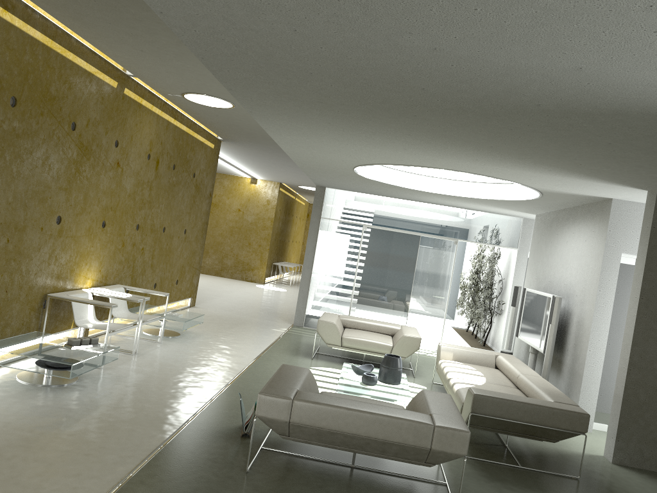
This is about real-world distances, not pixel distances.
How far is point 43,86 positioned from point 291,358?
14.9 feet

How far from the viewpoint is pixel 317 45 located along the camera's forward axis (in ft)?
9.88

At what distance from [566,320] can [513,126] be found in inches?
166

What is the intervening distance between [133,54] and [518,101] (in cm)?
429

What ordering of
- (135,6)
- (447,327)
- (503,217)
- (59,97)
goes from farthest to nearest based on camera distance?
(447,327), (503,217), (59,97), (135,6)

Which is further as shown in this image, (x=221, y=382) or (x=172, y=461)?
(x=221, y=382)

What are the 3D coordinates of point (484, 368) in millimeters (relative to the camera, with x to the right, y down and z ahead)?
(1960, 1531, 7167)

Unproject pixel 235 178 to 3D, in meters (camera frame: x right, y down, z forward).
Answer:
(-2.99, -2.19, 18.24)

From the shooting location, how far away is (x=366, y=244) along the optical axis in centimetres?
1071

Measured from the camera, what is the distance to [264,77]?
3825 mm

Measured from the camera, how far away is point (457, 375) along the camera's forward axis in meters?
6.45

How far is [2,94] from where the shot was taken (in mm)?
4847

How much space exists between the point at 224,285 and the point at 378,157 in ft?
33.8

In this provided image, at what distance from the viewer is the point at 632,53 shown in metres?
2.47

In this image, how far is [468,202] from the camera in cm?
947

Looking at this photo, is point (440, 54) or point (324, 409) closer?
point (440, 54)

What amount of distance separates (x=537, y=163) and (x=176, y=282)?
22.3ft

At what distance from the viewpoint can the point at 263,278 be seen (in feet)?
59.5

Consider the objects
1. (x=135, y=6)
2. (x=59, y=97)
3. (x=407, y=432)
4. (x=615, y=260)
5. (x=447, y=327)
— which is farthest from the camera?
(x=447, y=327)

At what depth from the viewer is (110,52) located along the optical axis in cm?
607

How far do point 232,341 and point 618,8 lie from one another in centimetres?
718

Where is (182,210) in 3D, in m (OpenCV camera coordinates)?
(-2.48, -0.62, 9.68)
